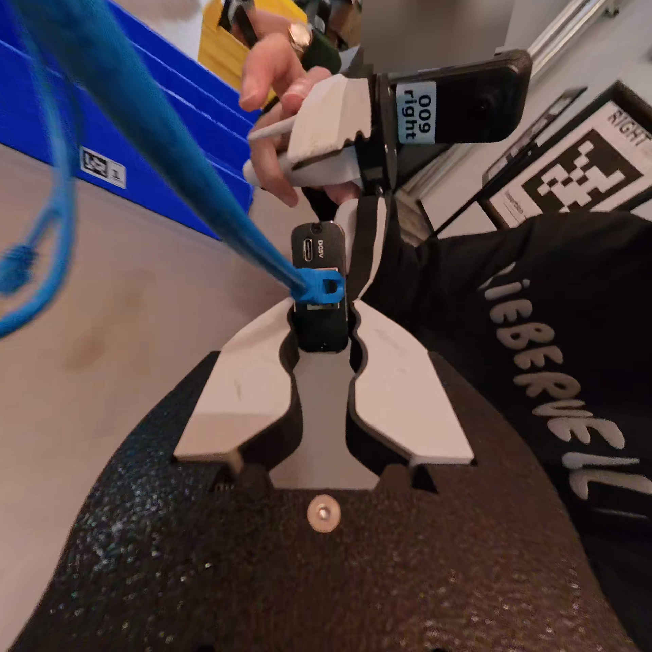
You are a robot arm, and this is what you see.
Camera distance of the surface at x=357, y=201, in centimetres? Roughly 20.7 centimetres
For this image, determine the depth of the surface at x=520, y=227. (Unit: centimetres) Roughly 37.0 centimetres
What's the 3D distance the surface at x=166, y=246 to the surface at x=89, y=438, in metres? Roughly 0.214 metres
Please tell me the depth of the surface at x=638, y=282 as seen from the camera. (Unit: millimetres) Roughly 282 millimetres
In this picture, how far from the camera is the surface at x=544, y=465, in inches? Roughly 10.9 inches
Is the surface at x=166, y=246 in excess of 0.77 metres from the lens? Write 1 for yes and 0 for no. 0
